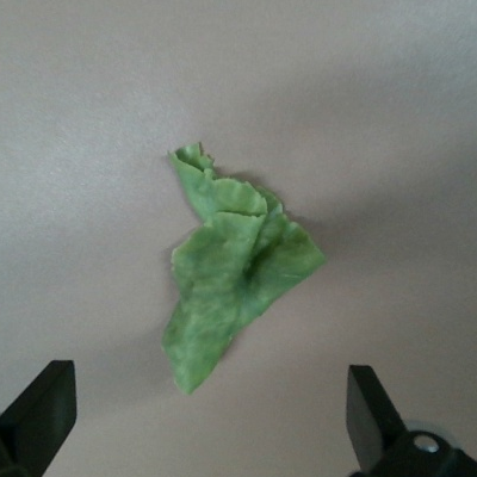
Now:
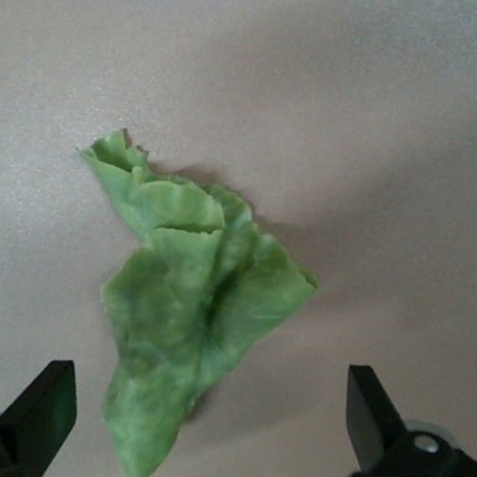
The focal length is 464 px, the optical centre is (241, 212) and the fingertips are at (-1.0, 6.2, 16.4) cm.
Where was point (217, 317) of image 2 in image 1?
[255, 276]
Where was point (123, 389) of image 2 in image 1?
[184, 322]
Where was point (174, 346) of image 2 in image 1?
[226, 292]
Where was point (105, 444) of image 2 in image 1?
[160, 368]
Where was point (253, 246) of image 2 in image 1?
[283, 229]
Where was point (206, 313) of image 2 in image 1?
[246, 274]
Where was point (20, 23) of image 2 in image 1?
[132, 64]
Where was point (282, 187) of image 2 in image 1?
[304, 192]
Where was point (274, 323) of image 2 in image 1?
[296, 281]
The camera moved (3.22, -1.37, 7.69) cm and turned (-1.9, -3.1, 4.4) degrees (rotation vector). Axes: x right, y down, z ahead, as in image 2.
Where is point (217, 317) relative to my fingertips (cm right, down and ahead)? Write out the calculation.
In image 1: (255, 276)
Lens distortion: small
Corrected for the turn = (255, 276) rotated by (1.9, 3.1, -4.4) degrees = (284, 258)
Disparity in x = 284 - 217 = 67 px
Pixels from centre = 284 - 241 = 43 px
Depth = (focal length * move right - pixels from centre * move ahead) / disparity = (464 * 3.22 - 43 * 7.69) / 67 = (1494.08 - 330.67) / 67 = 1163.41 / 67 = 17.4 cm
Right of the camera = (x - centre x) * depth / focal length = (217 - 241) * 17.4 / 464 = -0.9 cm
Down from the camera = (y - centre y) * depth / focal length = (317 - 212) * 17.4 / 464 = 3.9 cm
From the fingertips = (right, down, depth) - fingertips = (-0.9, 3.9, 17.4) - (-1.0, 6.2, 16.4) = (0.1, -2.3, 1.0) cm
Between the fingers? no
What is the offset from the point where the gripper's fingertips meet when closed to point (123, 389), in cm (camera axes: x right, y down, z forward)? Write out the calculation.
In image 1: (184, 322)
Lens distortion: small
Corrected for the turn = (184, 322) rotated by (1.9, 3.1, -4.4) degrees = (218, 308)
Disparity in x = 218 - 123 = 95 px
Pixels from centre = 218 - 241 = -23 px
Depth = (focal length * move right - pixels from centre * move ahead) / disparity = (464 * 3.22 - (-23) * 7.69) / 95 = (1494.08 - (-176.87)) / 95 = 1670.95 / 95 = 17.6 cm
Right of the camera = (x - centre x) * depth / focal length = (123 - 241) * 17.6 / 464 = -4.5 cm
Down from the camera = (y - centre y) * depth / focal length = (389 - 212) * 17.6 / 464 = 6.7 cm
From the fingertips = (right, down, depth) - fingertips = (-4.5, 6.7, 17.6) - (-1.0, 6.2, 16.4) = (-3.5, 0.5, 1.2) cm
Between the fingers? maybe
